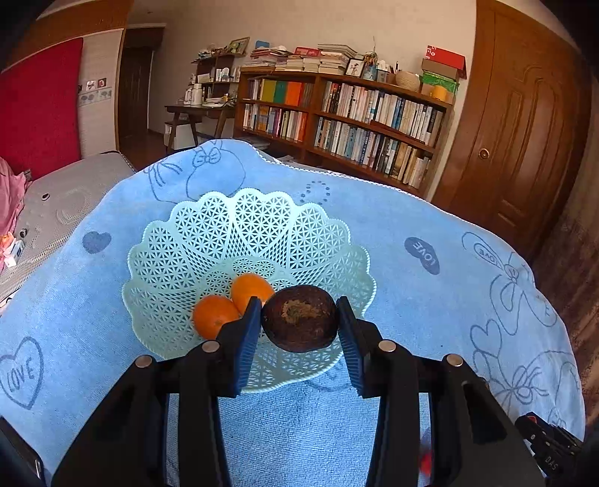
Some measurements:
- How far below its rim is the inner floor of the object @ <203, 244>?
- approximately 49mm
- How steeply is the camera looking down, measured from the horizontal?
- approximately 40 deg
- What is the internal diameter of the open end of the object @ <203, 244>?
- approximately 206mm
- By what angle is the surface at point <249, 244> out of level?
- approximately 34 deg
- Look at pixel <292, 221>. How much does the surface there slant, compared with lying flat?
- approximately 55 deg
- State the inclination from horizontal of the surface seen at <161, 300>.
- approximately 44 deg
